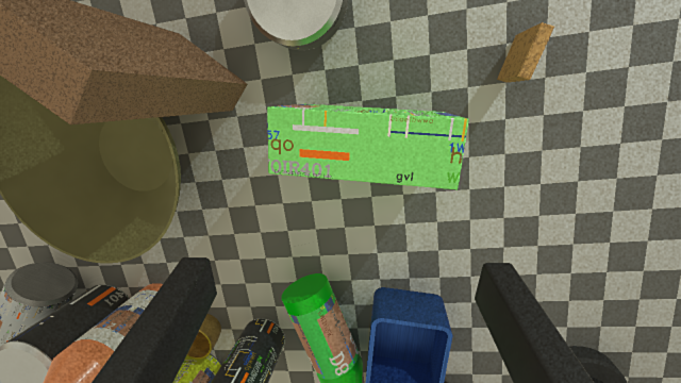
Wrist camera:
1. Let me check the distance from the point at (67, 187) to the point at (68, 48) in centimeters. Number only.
25.8
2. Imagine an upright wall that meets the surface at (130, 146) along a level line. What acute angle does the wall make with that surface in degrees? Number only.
90
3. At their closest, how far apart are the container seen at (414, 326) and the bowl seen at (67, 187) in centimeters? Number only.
21.1
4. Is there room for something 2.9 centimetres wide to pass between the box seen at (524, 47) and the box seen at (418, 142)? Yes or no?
yes
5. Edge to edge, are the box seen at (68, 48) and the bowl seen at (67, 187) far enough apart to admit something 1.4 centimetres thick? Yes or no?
no
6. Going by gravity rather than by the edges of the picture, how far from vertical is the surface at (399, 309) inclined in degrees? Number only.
0
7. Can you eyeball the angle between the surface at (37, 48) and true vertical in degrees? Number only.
90
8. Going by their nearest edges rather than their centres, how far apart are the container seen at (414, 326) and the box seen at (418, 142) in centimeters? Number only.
14.7
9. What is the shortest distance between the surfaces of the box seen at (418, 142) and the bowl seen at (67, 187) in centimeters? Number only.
9.4
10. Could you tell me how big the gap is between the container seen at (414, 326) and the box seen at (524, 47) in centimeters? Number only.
22.5
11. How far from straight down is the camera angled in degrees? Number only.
18
